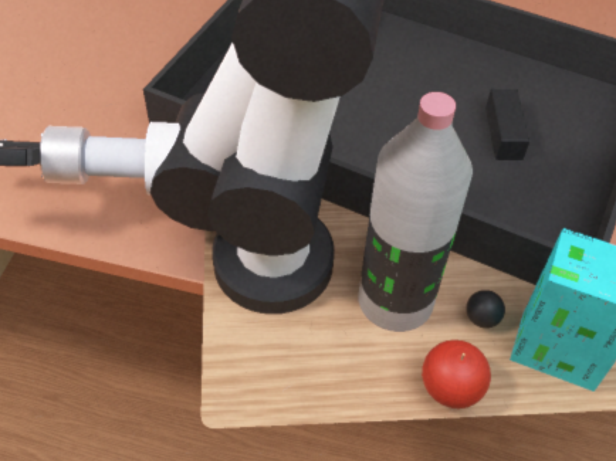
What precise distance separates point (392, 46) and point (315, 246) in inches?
16.59

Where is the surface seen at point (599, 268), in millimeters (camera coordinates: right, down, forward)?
(277, 36, 742)

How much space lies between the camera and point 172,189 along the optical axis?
2.754 ft

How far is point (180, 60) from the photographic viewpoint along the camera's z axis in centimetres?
104.7

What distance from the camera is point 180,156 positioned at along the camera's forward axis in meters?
0.819

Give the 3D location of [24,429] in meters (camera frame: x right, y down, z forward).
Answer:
(-0.532, 0.372, 1.453)

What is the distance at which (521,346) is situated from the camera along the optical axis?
83.3cm

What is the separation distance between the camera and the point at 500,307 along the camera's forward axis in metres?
0.859

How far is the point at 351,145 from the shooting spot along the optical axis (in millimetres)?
1047

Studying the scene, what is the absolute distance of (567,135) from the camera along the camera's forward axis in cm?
106.9

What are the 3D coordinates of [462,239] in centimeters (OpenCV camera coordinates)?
(18.3, 1.0, 92.3)

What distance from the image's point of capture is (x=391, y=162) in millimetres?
700

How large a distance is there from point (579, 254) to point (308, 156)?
0.278 m

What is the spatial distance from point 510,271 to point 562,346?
14.2cm

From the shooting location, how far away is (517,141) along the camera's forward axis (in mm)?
1007

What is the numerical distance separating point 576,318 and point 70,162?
552 millimetres
